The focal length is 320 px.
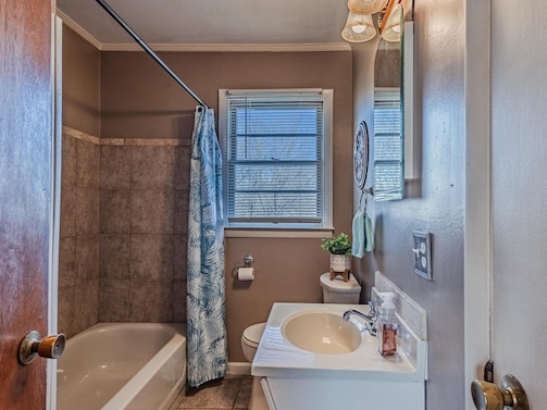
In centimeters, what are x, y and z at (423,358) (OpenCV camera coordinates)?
(48, 49, 98)

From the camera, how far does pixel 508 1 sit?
1.97ft

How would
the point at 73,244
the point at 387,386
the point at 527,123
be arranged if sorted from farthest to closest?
the point at 73,244
the point at 387,386
the point at 527,123

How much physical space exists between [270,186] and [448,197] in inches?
71.6

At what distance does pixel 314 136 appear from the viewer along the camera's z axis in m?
2.54

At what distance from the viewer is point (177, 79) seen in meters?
2.15

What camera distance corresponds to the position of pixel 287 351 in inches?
45.5

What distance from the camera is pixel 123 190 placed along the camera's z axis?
2.59m

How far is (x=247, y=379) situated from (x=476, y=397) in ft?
7.08

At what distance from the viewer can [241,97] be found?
2581mm

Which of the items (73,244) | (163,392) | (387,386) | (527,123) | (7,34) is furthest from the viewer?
(73,244)

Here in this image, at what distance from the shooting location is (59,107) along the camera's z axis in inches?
37.7

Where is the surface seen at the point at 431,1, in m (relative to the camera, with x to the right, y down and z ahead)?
(0.49, -0.63, 0.98)

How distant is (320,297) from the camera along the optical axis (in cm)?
246

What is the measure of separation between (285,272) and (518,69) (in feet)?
6.89

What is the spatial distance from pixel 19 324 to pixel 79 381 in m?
1.93

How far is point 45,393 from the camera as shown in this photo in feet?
2.55

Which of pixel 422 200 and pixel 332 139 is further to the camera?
pixel 332 139

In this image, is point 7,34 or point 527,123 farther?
point 7,34

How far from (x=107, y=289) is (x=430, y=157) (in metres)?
2.54

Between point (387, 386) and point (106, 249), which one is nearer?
point (387, 386)

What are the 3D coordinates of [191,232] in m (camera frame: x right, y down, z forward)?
(-0.56, 0.19, 2.27)

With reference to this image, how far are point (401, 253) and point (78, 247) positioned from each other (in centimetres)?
222
